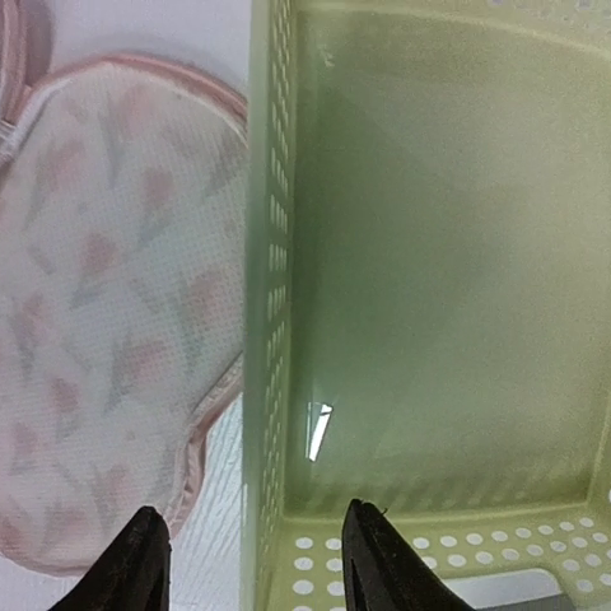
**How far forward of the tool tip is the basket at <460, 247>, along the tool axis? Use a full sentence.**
The axial distance from the jaws to the basket at <460, 247> is 12.4 cm.

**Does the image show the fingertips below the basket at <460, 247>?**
Yes.

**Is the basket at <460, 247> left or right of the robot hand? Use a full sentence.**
To line up with the basket at <460, 247>, the gripper must shift right.

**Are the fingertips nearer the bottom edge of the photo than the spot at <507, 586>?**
No.

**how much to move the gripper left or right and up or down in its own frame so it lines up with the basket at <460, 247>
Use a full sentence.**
The in-plane displacement from the gripper axis to the basket at <460, 247> amounts to 9.8 cm right and 2.8 cm up.

